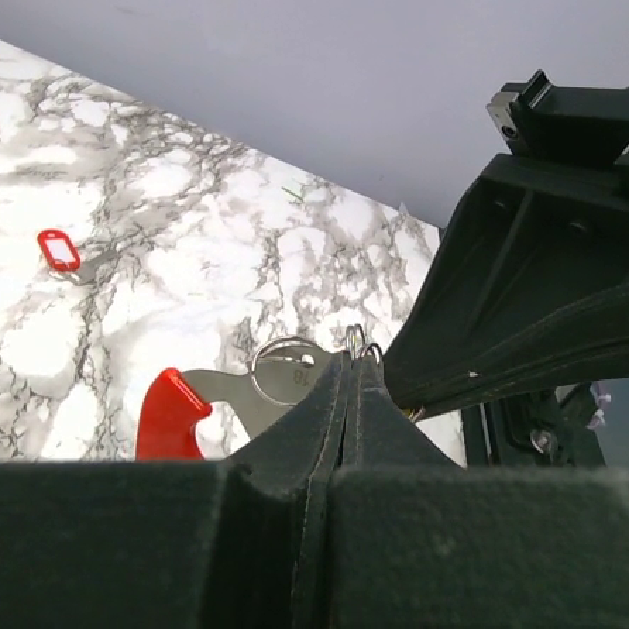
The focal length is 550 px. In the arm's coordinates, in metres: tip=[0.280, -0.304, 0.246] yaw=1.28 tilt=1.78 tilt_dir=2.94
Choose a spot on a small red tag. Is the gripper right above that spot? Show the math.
Small red tag: at (59, 250)
Spot straight below the gripper: below the image
Error right in the image: about -0.174 m
Error up in the image: about 0.259 m
Image right, in the arm's axes = (cos(yaw), sin(yaw)) = (cos(1.28), sin(1.28)) = (0.287, 0.958)
Image up, in the arm's axes = (-sin(yaw), cos(yaw)) = (-0.958, 0.287)
Move = error right * image right + error up * image up = -0.174 * (0.287, 0.958) + 0.259 * (-0.958, 0.287) = (-0.298, -0.092) m
Goal = tip + move = (0.280, -0.304) + (-0.298, -0.092) = (-0.018, -0.396) m
Distance to move = sqrt((-0.298)^2 + (-0.092)^2) = 0.312 m
Lined up (within 0.02 m)? 0.312 >= 0.02, so no
